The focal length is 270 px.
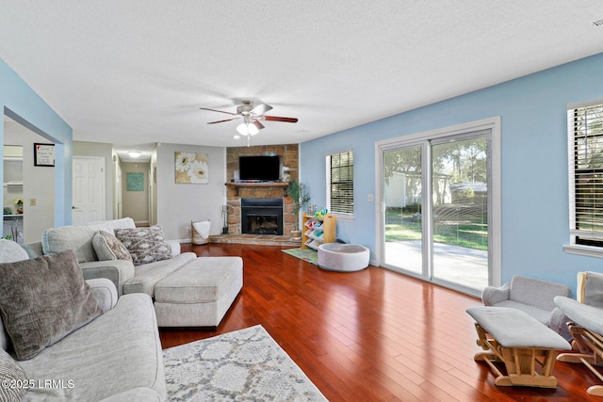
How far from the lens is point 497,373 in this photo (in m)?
1.79

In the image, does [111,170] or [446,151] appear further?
[111,170]

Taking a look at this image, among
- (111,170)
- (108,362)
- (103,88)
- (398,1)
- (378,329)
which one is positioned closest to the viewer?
(108,362)

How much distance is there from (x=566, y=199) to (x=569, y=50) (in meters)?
1.24

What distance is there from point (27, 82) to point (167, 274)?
2441mm

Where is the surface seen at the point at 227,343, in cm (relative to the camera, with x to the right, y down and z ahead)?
(-59, 113, 216)

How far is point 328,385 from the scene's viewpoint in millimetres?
1696

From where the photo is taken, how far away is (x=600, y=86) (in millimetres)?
2230

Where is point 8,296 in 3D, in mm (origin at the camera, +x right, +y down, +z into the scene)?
(-1454, 472, 1341)

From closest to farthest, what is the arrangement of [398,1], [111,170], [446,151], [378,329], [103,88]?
[398,1] → [378,329] → [103,88] → [446,151] → [111,170]

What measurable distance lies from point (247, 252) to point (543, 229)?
4619mm

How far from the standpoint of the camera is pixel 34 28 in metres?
1.86

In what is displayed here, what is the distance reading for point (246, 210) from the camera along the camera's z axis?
7.05m

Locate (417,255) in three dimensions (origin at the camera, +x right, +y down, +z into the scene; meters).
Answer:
(1.67, 0.79, 3.89)

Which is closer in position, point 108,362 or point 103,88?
point 108,362

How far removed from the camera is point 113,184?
22.3 ft

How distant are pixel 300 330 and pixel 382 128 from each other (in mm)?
3293

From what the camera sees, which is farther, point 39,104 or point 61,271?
point 39,104

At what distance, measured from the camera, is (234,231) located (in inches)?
277

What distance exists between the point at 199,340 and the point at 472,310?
2.14 m

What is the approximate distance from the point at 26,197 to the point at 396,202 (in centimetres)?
630

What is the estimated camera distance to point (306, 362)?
192 cm

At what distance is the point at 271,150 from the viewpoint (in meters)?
6.77
